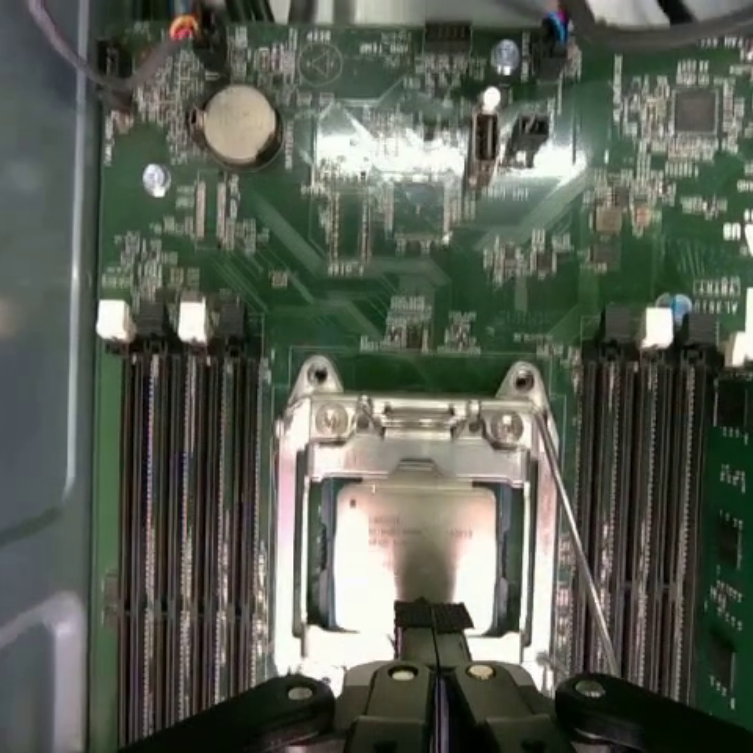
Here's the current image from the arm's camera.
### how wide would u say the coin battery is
About 0.9 inches.

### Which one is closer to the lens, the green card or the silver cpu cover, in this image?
The green card is closer to the camera.

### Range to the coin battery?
6.5 inches or so.

